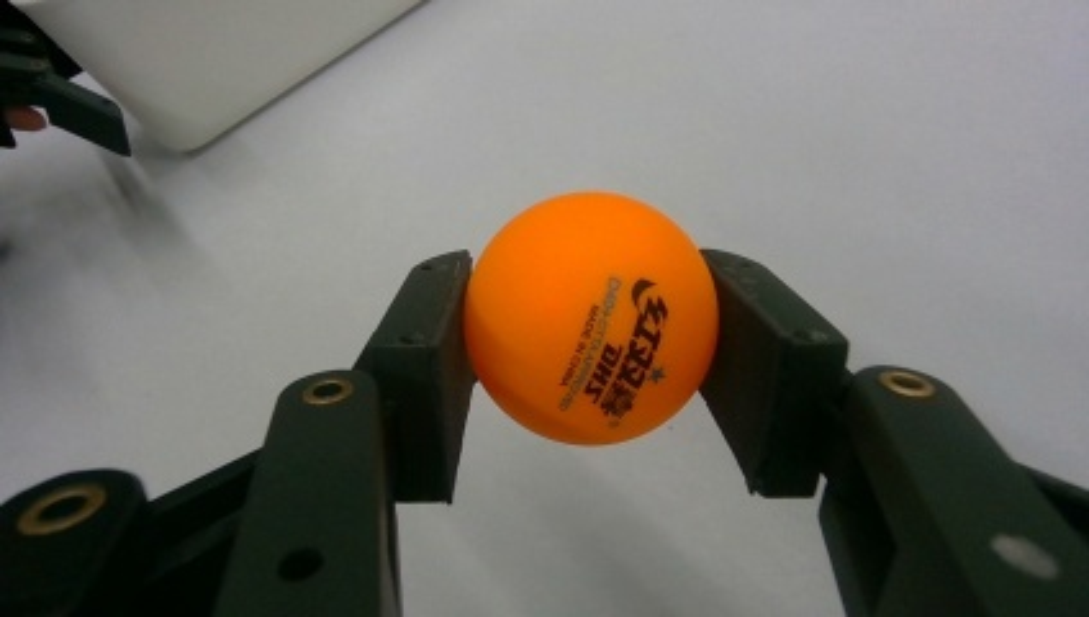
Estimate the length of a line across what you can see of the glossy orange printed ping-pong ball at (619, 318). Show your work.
Real size ≈ 4.1 cm
Endpoints: (466, 318), (717, 318)
Size in pixels = 717 − 466 = 251 px
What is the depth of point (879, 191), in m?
0.204
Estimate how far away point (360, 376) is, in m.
0.076
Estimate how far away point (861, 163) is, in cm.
21.4
